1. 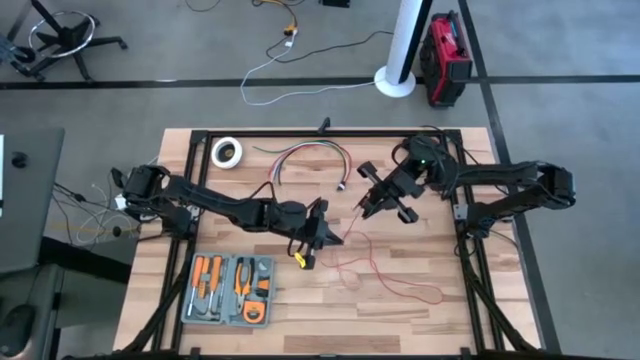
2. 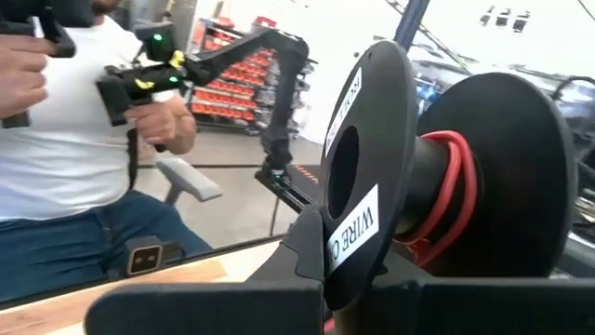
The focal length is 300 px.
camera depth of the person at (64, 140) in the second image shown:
63 centimetres
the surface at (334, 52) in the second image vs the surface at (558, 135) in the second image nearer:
the surface at (558, 135) in the second image
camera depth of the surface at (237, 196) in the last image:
254 centimetres
